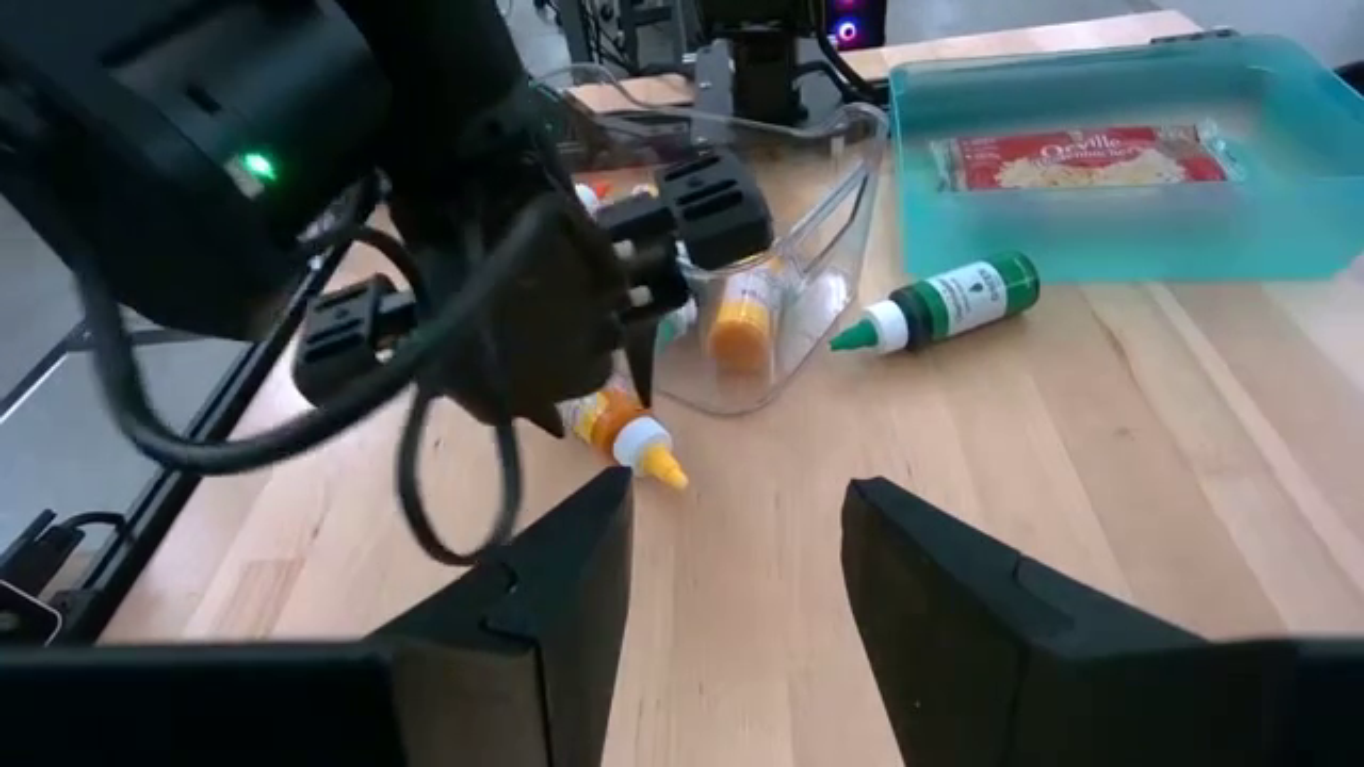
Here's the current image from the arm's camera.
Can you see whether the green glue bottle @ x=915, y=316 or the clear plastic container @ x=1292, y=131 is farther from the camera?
Of the green glue bottle @ x=915, y=316 and the clear plastic container @ x=1292, y=131, the one with the larger depth is the clear plastic container.
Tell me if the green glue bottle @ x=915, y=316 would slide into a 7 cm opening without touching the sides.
Yes.
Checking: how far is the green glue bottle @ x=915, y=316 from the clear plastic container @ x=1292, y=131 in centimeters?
Measured in 3D, the distance from the green glue bottle @ x=915, y=316 to the clear plastic container @ x=1292, y=131 is 30.5 cm.
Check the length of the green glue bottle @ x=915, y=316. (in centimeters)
In the real world, the longest dimension of the green glue bottle @ x=915, y=316 is about 11.9 cm.
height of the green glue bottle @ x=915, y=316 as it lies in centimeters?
The green glue bottle @ x=915, y=316 rises 3.3 cm from the table.
